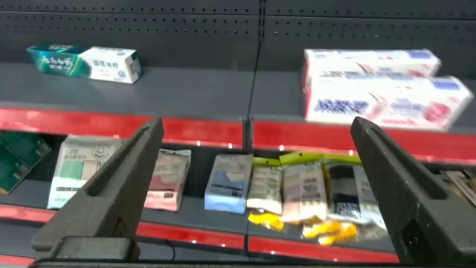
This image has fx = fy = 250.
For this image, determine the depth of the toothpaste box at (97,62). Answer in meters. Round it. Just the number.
0.46
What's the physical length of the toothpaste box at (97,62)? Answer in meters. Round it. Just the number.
0.22
